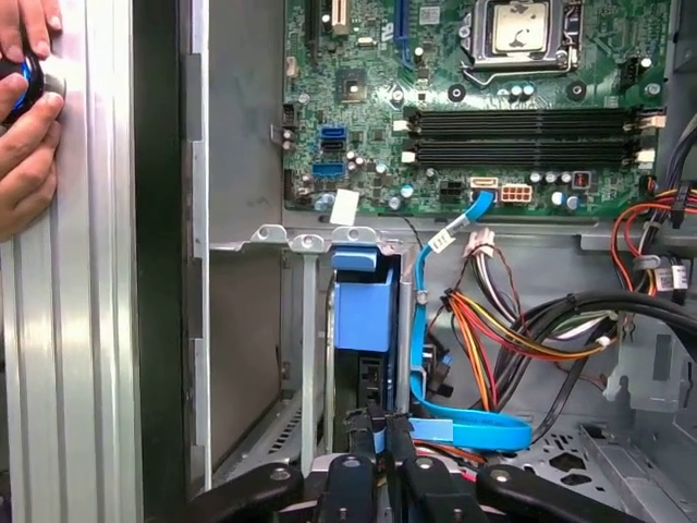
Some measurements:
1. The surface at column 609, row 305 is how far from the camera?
That's 9.1 inches.
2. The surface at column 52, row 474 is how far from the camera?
That's 15.4 inches.
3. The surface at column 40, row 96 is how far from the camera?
That's 13.4 inches.
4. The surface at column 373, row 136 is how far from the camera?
That's 11.8 inches.
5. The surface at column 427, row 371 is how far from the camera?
That's 11.3 inches.
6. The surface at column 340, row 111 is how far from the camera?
That's 11.9 inches.
